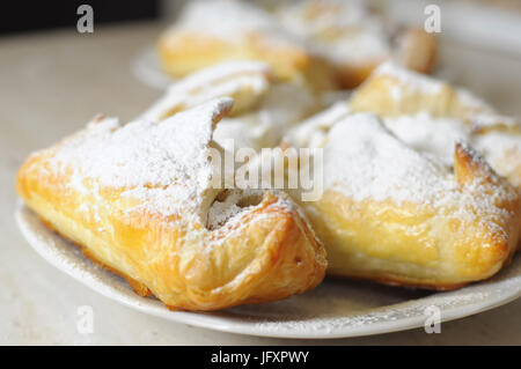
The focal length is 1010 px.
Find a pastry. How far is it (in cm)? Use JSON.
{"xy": [171, 214], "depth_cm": 29.9}
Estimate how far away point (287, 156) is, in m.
0.34
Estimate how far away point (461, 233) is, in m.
0.32
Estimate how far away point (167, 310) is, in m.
0.30
